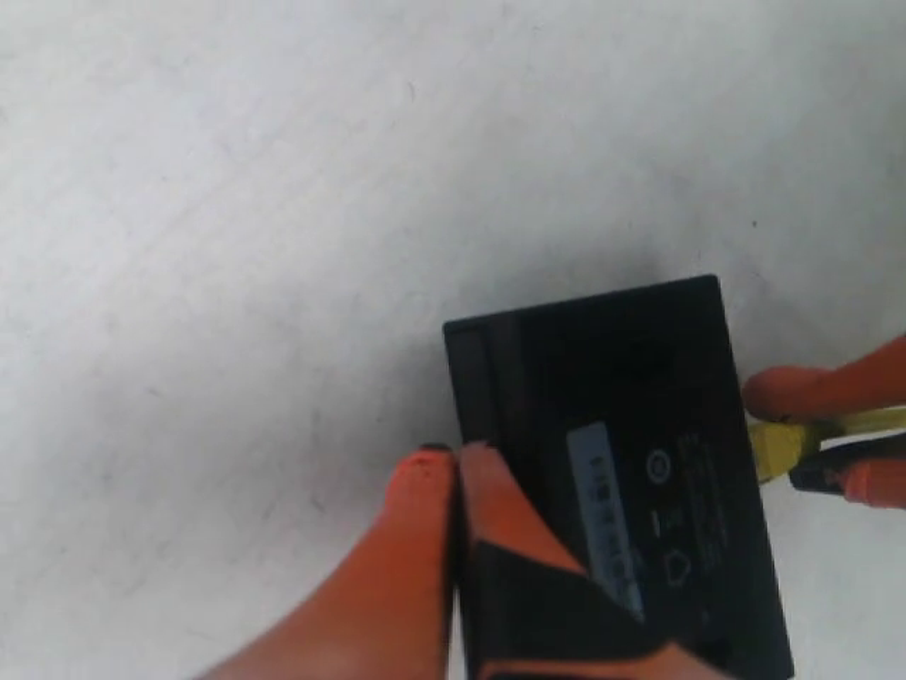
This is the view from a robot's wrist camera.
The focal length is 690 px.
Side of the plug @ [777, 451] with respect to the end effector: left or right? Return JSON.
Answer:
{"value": "right"}
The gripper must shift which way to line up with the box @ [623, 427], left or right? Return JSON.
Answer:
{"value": "right"}
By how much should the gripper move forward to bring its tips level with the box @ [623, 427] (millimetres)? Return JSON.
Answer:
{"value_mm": 11}
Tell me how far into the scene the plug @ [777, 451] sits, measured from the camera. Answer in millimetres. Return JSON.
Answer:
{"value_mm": 160}
